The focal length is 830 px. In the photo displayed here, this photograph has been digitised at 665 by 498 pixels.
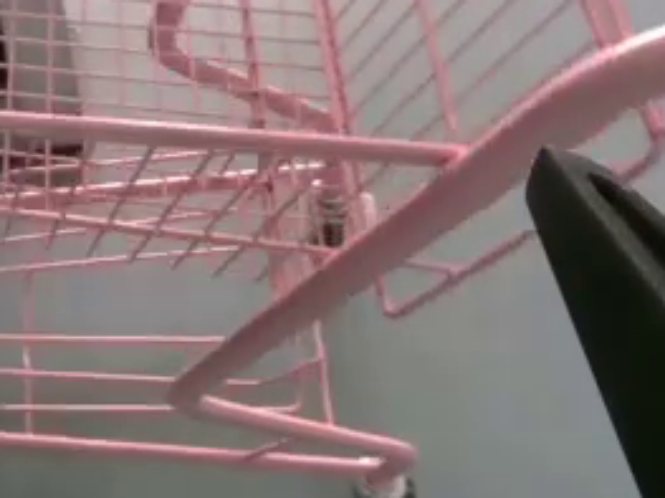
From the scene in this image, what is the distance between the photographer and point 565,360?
1.218 metres

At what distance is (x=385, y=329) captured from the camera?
1157 mm

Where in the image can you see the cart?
[97,137]

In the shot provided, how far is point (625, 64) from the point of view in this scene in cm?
28.8

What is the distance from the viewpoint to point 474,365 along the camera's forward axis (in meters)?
1.174

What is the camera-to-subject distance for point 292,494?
1035mm

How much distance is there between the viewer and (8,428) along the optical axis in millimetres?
930

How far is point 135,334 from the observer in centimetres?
106.1

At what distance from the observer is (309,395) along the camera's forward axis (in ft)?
3.513

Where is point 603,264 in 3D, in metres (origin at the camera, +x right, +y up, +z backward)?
(0.031, -0.002, -0.109)
